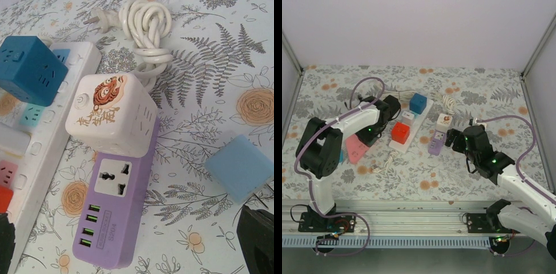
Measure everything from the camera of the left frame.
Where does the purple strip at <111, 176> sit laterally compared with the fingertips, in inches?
About 0.8 in left.
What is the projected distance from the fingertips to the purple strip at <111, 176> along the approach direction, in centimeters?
That'd be 12.6 cm.
